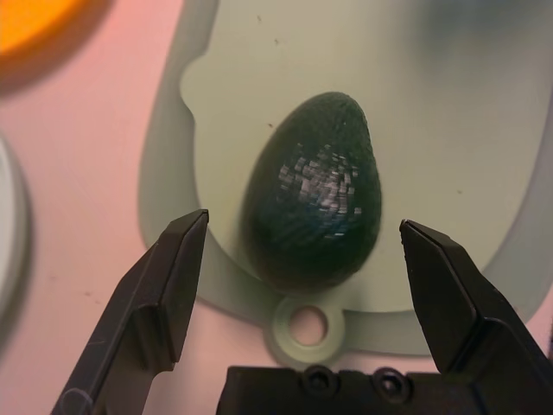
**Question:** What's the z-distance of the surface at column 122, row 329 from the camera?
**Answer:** 2.8 inches

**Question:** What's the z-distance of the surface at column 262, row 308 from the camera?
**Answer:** 7.0 inches

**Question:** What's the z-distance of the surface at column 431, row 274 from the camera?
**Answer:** 4.0 inches

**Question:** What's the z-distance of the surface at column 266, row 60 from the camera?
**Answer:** 7.6 inches

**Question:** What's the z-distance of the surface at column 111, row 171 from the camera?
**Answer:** 7.8 inches

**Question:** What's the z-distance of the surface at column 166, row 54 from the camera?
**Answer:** 7.9 inches

